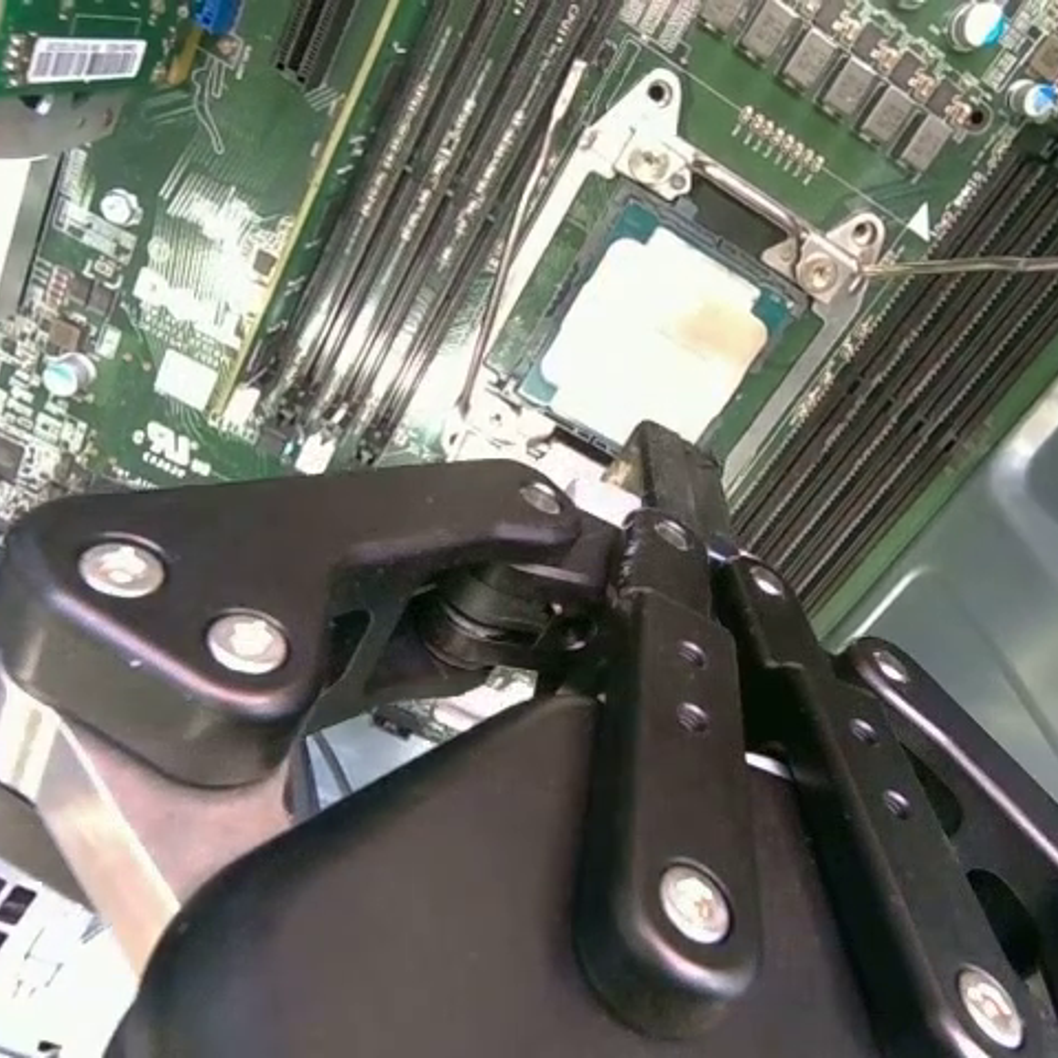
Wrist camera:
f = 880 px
Judging by eye, the cpu @ (662, 331) is 20.6 centimeters from the camera.
To fit around the cpu @ (662, 331), the fingers should spread 4.5 centimeters.
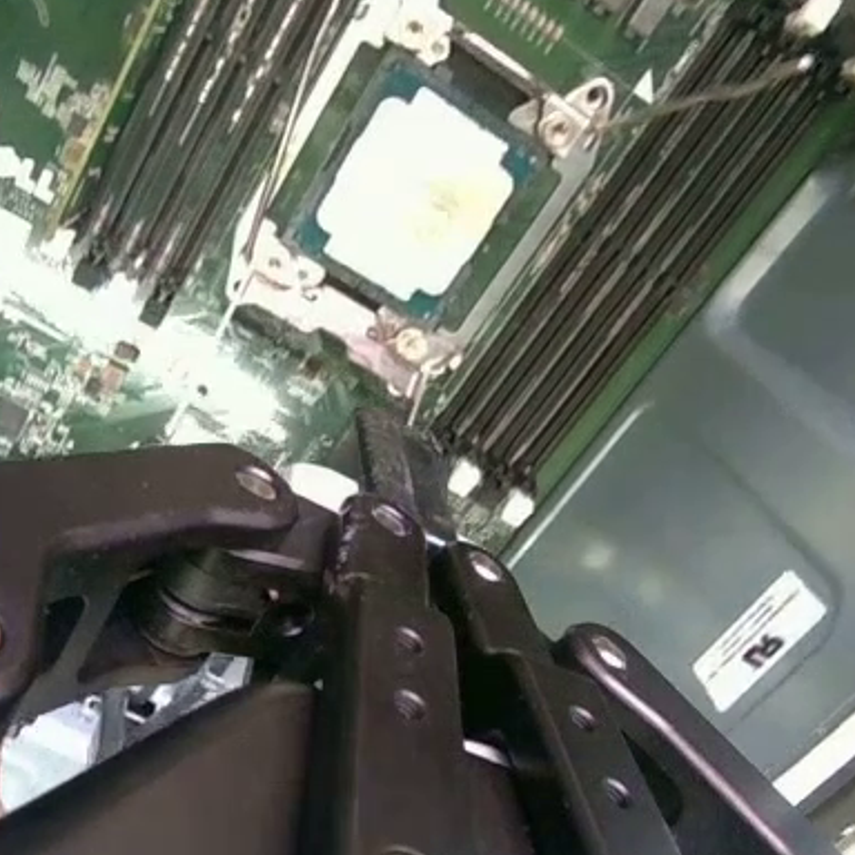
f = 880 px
Judging by eye, the cpu @ (421, 185) is 24.0 centimeters from the camera.
